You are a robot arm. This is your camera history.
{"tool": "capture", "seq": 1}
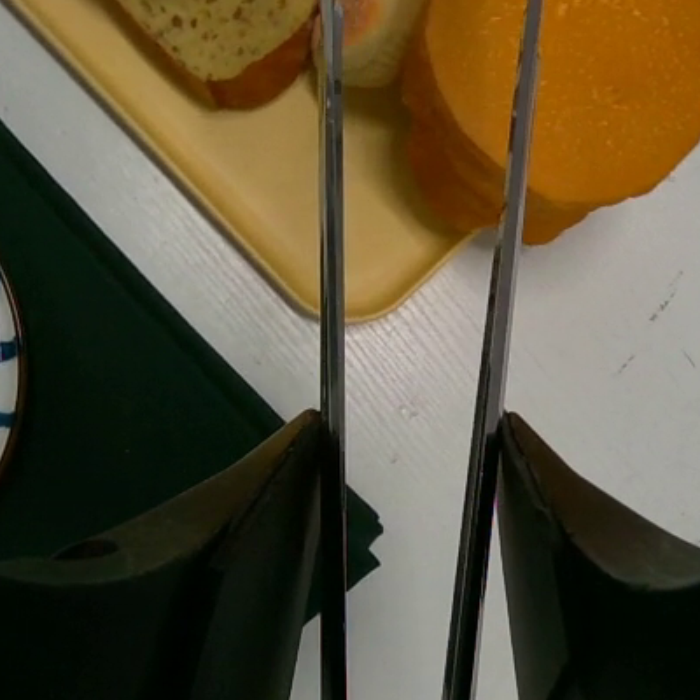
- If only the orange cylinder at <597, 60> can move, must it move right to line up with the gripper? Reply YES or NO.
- NO
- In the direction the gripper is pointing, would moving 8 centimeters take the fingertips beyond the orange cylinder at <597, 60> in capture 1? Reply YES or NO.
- NO
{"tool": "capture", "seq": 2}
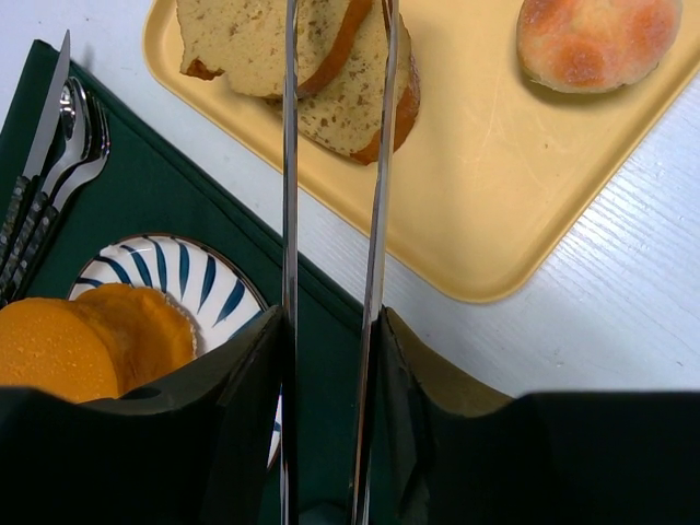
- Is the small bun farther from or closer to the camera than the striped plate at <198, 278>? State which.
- Closer
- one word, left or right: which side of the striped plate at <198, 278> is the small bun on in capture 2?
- Right
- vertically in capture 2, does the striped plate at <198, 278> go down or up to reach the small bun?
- Up
